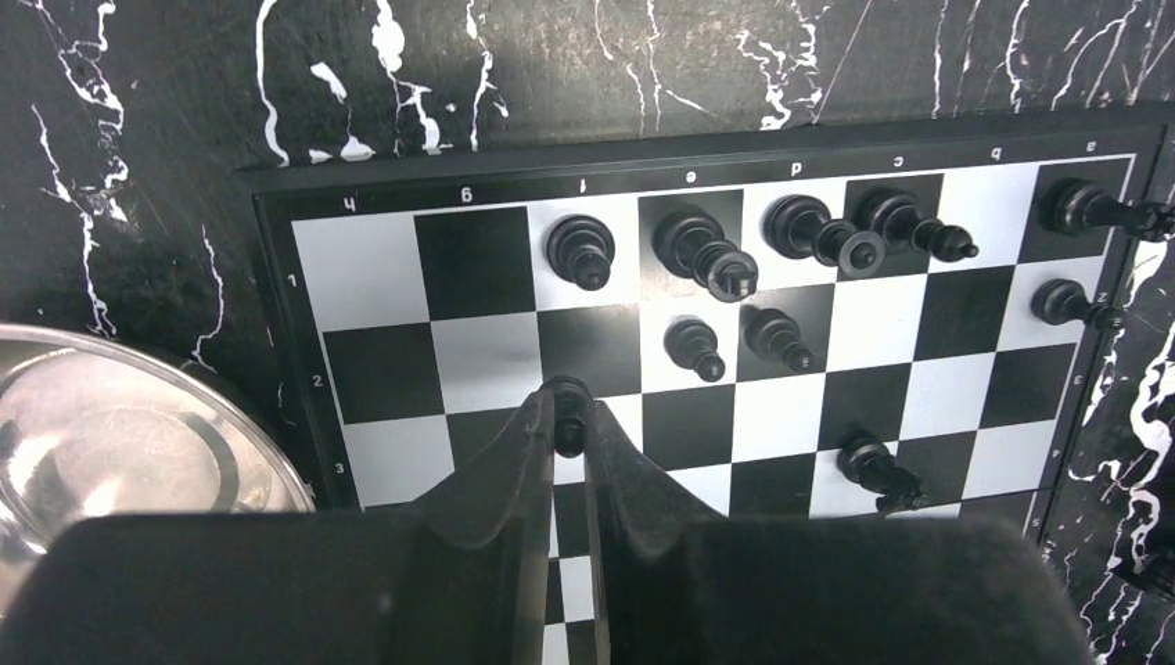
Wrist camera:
The squares has a width of 31 millimetres.
